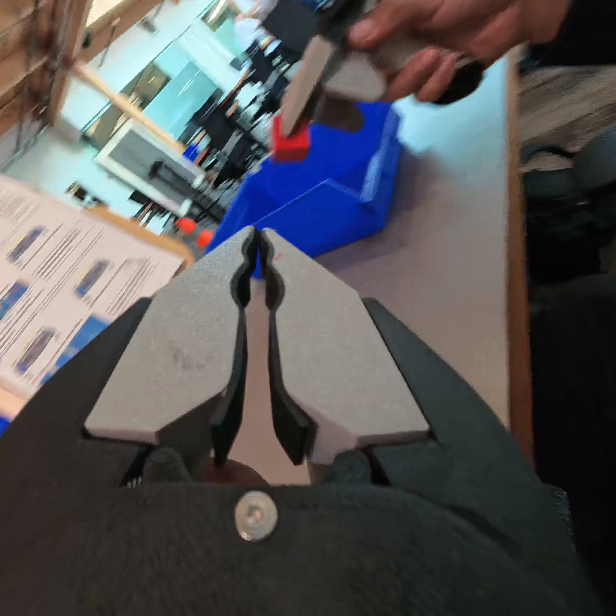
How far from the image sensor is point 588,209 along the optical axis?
93.6cm

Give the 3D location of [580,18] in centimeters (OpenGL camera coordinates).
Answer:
(18.3, 19.7, -24.9)

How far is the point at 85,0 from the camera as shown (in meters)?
3.99

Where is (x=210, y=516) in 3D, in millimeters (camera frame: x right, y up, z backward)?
(-14, -28, -52)

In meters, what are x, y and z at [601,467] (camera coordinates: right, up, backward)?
(0.236, -0.126, -0.352)

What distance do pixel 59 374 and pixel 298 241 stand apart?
1.422ft

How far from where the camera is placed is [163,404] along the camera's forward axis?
2.70 inches

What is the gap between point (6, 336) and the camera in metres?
0.49

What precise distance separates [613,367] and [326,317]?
0.38 m

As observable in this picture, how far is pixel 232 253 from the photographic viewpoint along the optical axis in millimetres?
111

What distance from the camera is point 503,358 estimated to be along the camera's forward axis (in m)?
0.27

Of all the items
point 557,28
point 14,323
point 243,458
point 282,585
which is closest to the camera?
point 282,585

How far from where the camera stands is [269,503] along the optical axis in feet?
0.18

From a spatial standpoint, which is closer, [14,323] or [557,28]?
[557,28]

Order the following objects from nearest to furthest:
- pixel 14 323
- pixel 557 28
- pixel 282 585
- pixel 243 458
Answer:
pixel 282 585
pixel 557 28
pixel 243 458
pixel 14 323

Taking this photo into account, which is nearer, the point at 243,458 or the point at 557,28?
the point at 557,28

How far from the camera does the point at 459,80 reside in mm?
266

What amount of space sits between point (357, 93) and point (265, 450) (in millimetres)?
331

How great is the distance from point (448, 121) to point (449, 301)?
11.16 inches

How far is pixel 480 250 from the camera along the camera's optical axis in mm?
330

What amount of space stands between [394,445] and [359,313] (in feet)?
0.11

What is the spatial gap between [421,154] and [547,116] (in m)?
1.29

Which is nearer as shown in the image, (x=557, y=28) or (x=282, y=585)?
(x=282, y=585)
